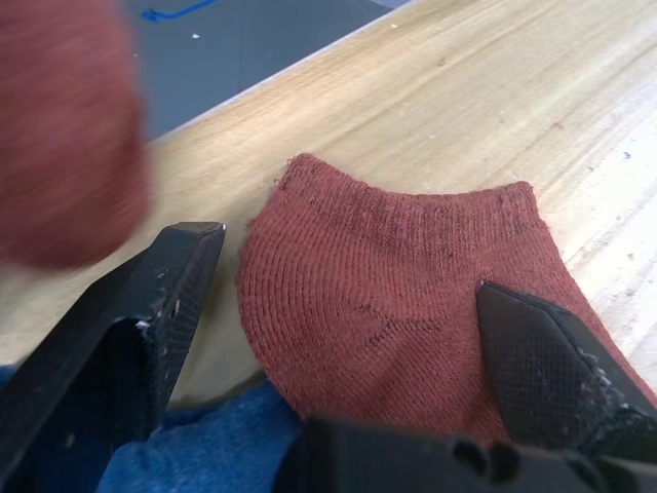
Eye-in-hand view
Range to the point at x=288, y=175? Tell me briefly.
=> About 11.3 cm.
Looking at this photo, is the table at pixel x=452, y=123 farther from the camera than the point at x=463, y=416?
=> yes
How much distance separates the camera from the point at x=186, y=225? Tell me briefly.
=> Roughly 8.2 cm from the viewpoint.
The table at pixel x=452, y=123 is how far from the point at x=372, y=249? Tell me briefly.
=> roughly 6.1 cm
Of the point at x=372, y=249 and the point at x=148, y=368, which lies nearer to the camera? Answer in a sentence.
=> The point at x=148, y=368 is closest.
